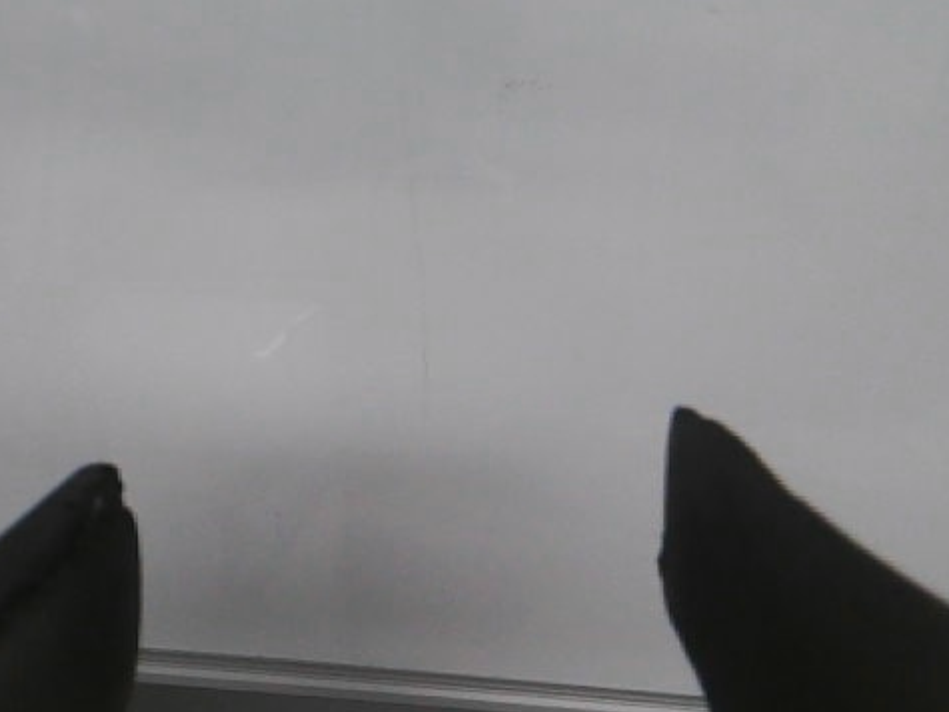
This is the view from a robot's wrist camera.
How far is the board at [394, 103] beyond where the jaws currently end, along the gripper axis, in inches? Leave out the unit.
7
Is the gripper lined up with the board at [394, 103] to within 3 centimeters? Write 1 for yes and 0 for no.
1
